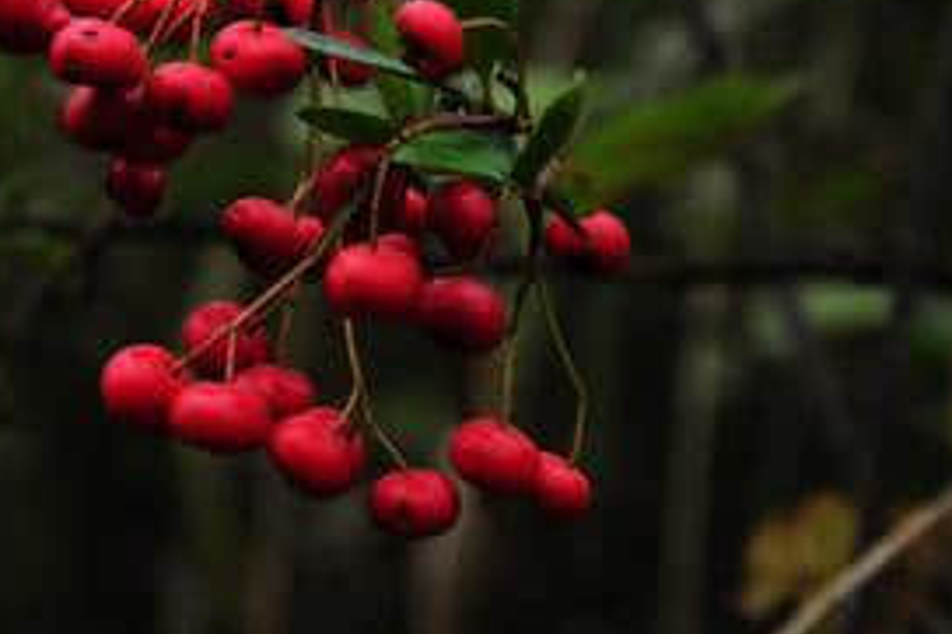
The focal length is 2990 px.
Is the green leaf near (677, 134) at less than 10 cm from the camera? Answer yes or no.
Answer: no
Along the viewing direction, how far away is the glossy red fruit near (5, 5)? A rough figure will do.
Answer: 20 cm
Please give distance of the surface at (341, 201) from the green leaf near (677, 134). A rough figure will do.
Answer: 8 cm
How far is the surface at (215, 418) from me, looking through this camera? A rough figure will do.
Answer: 19 cm
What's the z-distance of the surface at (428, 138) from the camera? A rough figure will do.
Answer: 19 cm
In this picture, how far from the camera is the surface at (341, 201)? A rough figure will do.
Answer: 20 cm
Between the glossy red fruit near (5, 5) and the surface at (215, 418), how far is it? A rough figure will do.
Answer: 3 cm
